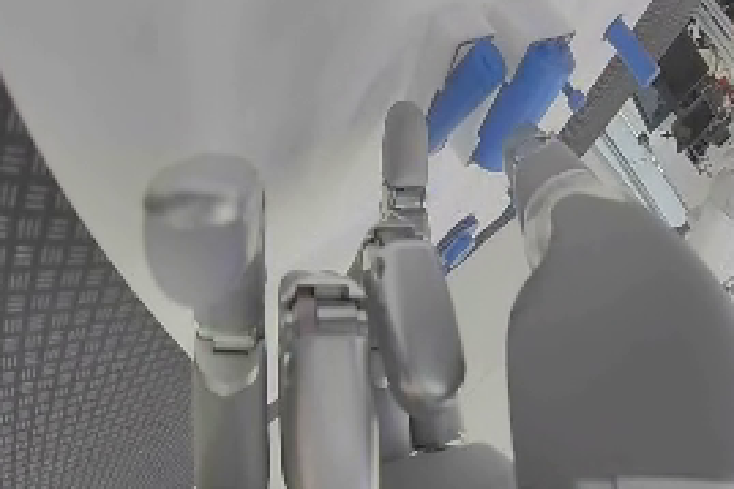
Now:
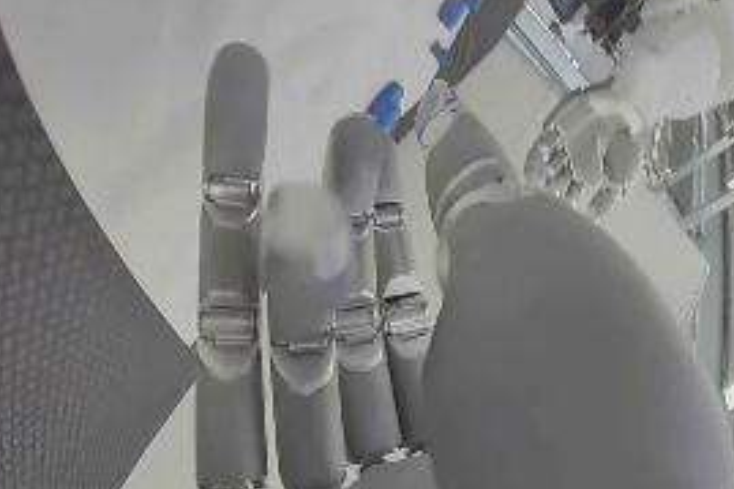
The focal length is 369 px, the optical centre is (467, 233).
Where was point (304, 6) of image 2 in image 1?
[377, 198]
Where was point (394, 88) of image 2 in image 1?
[468, 222]
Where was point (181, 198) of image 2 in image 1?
hidden
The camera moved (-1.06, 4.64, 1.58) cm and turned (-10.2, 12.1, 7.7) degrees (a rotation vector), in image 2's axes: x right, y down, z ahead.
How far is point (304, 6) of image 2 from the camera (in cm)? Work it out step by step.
In image 1: (377, 198)
Lens distortion: too large to triangulate
Depth ≈ 14.6 cm
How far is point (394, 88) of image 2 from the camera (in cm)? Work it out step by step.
In image 1: (468, 222)
Lens distortion: too large to triangulate
Depth ≈ 34.6 cm
